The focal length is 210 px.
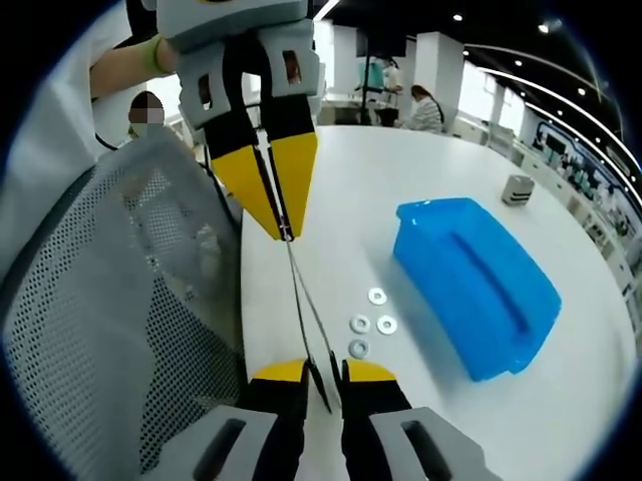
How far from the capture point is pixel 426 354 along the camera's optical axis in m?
0.137

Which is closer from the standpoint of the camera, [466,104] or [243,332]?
[243,332]

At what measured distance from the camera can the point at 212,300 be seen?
163 millimetres

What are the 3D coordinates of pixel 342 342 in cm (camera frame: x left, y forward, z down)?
(-1.4, 14.7, 6.4)

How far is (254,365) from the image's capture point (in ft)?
0.434

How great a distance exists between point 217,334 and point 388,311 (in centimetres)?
14.6

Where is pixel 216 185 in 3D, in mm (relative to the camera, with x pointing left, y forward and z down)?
(131, 224, -85)

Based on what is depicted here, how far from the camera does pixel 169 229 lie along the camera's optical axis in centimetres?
14.2

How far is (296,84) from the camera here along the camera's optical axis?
0.243 ft

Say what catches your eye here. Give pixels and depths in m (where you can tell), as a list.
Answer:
- thin metal tweezers (299, 302): 0.171 m
- small steel ring washers (378, 295)

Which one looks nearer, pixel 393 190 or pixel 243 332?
pixel 243 332

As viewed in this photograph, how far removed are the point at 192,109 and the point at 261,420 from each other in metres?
0.131

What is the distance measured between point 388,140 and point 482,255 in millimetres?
456

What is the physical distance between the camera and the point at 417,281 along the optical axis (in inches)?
6.97

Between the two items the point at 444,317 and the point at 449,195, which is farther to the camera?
the point at 449,195

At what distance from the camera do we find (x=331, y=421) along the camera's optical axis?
106mm

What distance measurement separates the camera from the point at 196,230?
173 mm

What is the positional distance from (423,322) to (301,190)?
0.469 feet
